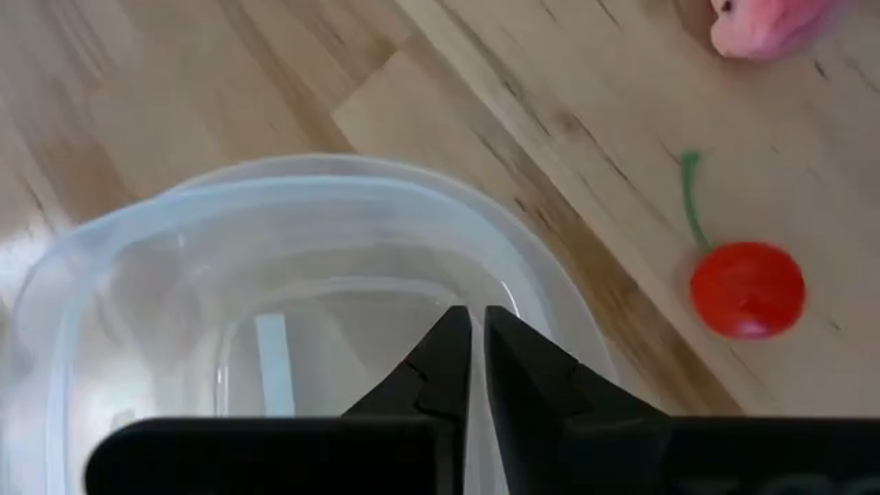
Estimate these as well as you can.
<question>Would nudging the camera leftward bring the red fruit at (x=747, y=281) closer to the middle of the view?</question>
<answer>no</answer>
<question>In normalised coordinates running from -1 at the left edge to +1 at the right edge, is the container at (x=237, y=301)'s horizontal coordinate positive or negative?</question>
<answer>negative</answer>
